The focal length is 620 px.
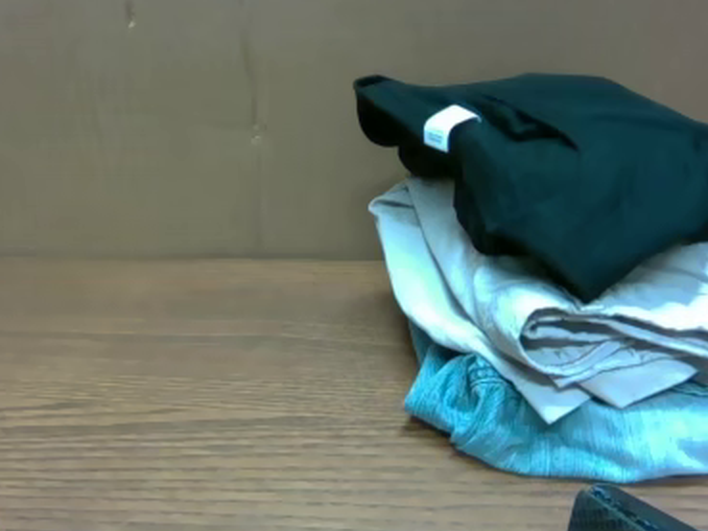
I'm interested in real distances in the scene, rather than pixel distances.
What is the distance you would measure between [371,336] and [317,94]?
0.224 m

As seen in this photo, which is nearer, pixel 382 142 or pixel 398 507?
pixel 398 507

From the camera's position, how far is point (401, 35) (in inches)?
21.32

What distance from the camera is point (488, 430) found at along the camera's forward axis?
359 mm

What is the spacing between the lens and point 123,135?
0.582 metres

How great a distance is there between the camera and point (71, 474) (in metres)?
0.347

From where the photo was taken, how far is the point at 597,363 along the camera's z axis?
0.347 metres

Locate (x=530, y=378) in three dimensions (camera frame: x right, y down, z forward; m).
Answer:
(0.095, 0.062, 0.352)

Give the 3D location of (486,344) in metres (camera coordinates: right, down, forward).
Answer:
(0.075, 0.046, 0.372)

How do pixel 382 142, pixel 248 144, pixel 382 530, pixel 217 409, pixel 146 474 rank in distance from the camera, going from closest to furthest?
pixel 382 530, pixel 146 474, pixel 217 409, pixel 382 142, pixel 248 144

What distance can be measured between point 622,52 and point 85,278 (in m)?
0.525

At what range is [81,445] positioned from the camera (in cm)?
37.1

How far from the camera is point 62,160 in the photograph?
596 mm

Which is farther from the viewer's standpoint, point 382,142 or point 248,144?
point 248,144

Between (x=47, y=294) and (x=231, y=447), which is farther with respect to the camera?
(x=47, y=294)

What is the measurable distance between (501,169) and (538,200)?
2.6 cm

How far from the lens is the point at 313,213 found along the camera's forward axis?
0.620m

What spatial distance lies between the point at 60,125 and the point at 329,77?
0.264 meters

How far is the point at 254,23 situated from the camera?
0.536m

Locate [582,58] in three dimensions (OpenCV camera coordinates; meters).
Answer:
(0.188, -0.173, 0.552)

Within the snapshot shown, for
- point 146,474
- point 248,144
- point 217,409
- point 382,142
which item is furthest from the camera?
point 248,144

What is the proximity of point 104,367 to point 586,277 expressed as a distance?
0.335 m

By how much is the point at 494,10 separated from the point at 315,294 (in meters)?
0.280
